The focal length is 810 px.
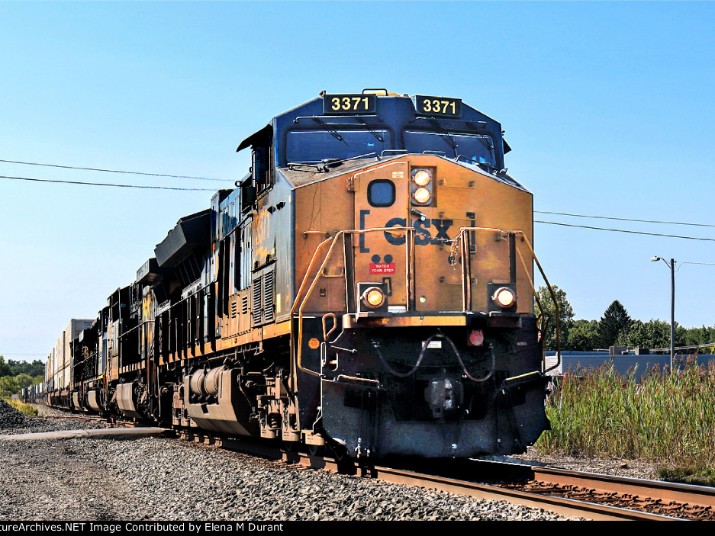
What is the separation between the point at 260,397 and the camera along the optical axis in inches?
405

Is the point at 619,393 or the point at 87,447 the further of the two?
the point at 87,447

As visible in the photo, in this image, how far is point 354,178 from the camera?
887 cm

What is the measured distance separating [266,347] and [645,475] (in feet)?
15.3

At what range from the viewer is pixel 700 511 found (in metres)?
6.44

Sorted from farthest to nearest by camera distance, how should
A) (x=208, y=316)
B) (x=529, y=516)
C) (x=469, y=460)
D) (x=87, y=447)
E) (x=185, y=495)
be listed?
(x=87, y=447) > (x=208, y=316) > (x=469, y=460) > (x=185, y=495) > (x=529, y=516)

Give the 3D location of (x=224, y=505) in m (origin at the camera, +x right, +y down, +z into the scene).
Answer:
(-1.17, 2.09, 7.19)

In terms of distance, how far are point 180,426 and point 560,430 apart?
8163mm

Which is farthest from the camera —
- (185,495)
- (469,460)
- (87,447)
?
(87,447)

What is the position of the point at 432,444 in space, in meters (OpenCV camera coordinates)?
(0.76, 1.79, 8.26)

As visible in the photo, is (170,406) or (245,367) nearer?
(245,367)

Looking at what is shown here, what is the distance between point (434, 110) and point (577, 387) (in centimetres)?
526

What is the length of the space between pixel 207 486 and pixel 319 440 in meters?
1.32

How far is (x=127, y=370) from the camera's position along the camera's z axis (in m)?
21.7

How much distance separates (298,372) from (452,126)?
3.63 metres

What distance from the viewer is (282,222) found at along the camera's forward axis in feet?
30.1

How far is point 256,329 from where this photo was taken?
1018cm

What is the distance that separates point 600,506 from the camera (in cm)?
617

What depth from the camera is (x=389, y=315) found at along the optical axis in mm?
8195

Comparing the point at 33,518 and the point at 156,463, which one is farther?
the point at 156,463

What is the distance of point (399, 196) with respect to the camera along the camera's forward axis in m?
8.83

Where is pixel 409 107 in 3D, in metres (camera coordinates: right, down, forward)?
(0.62, -1.93, 9.77)

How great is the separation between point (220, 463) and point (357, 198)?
14.3 ft
